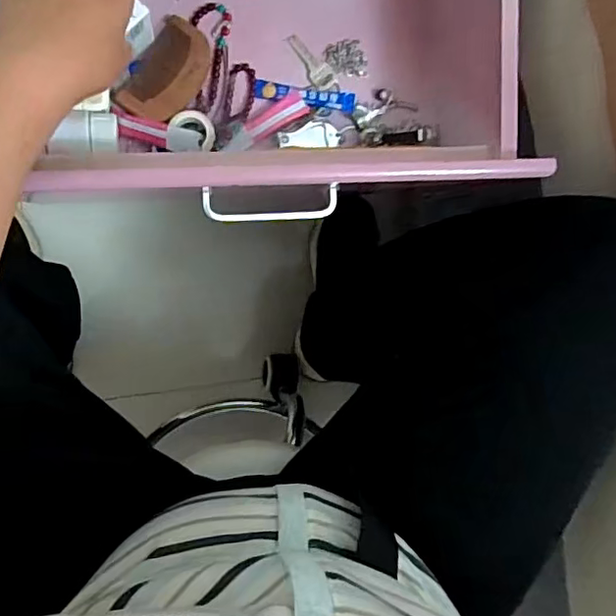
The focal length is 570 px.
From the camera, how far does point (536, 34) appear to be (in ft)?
1.527

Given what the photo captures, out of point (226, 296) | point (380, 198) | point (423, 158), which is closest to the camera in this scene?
point (423, 158)

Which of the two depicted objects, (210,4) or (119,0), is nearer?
(119,0)

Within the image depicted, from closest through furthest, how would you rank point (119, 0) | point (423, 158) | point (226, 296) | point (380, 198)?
point (119, 0) → point (423, 158) → point (380, 198) → point (226, 296)

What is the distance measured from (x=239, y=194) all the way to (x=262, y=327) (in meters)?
0.521

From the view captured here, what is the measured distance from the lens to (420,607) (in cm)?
26.9

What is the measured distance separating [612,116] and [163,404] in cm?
68.4

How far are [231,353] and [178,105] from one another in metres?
0.522

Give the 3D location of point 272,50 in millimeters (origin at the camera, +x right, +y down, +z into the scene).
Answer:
(-31, -212, 458)

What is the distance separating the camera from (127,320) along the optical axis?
2.634ft

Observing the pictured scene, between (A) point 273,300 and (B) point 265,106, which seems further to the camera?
(A) point 273,300

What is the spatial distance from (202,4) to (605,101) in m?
0.312

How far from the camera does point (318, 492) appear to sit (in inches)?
15.86

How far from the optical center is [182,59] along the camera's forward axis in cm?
43.5

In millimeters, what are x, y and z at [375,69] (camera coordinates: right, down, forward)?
(56, -204, 484)

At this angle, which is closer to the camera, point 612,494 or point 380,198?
point 612,494

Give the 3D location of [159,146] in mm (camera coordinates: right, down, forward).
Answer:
(-117, -127, 431)

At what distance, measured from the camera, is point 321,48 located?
469 mm

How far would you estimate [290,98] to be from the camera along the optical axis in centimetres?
46.1

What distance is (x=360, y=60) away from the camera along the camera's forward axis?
0.478 m

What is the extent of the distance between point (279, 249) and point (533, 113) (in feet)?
1.552

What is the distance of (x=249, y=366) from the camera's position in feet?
3.015

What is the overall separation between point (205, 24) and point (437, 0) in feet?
0.617
